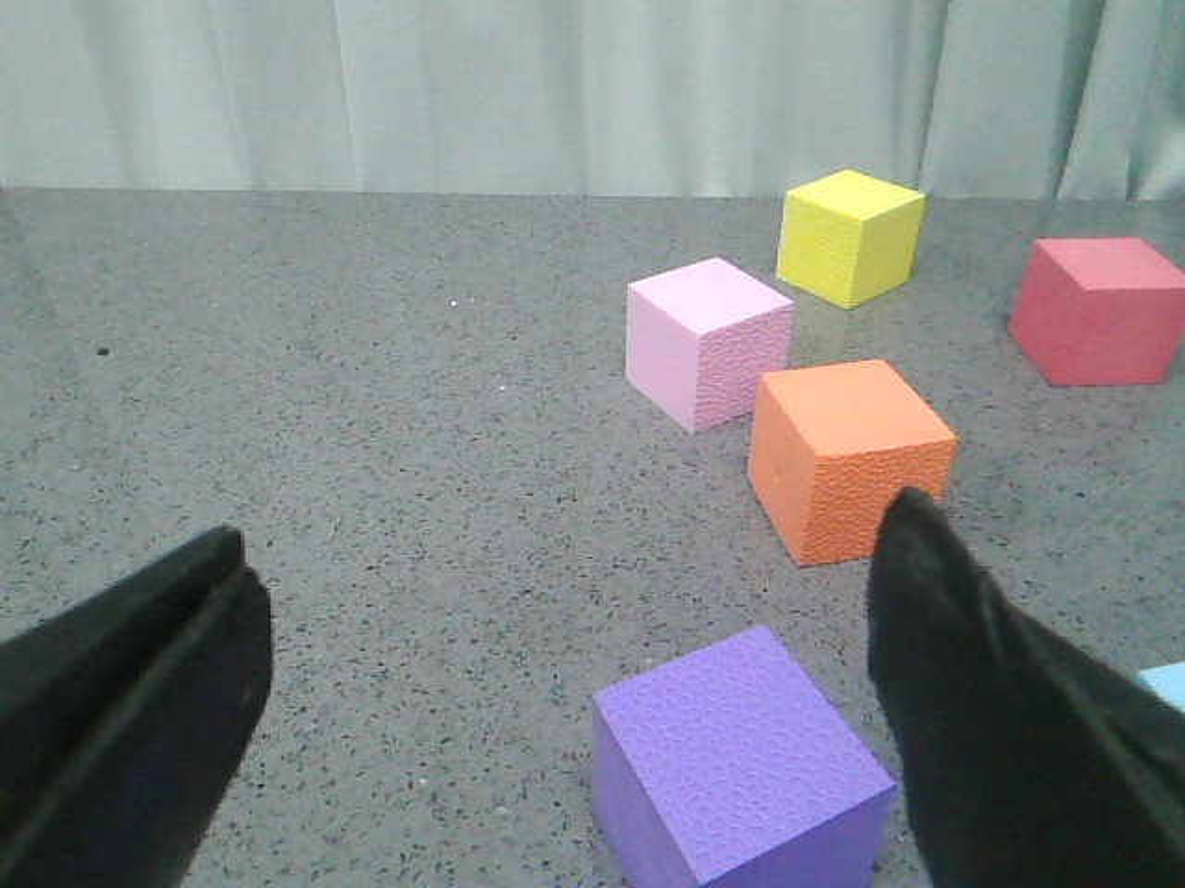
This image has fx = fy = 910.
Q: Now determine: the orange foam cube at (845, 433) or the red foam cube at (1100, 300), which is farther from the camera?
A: The red foam cube.
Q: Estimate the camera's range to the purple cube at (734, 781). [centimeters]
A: 23.8 cm.
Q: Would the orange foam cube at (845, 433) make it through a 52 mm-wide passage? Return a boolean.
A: False
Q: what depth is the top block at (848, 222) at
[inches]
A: 21.3 in.
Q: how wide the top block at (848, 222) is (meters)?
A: 0.086 m.
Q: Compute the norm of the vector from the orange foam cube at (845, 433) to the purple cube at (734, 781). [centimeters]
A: 16.3 cm.
